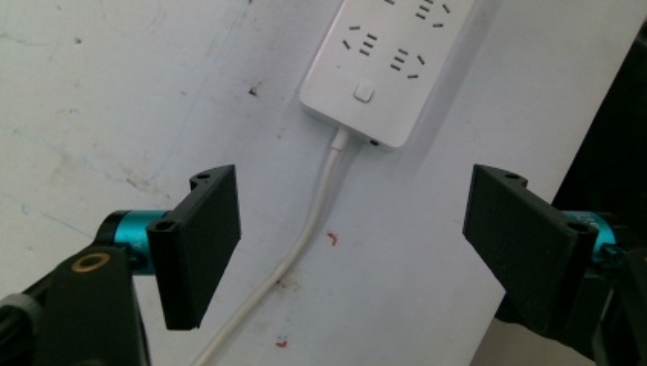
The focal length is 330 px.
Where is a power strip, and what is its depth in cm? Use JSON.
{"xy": [366, 87], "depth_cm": 24.1}
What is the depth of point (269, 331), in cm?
27.2
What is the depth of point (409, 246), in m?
0.270
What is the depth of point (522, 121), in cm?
26.8
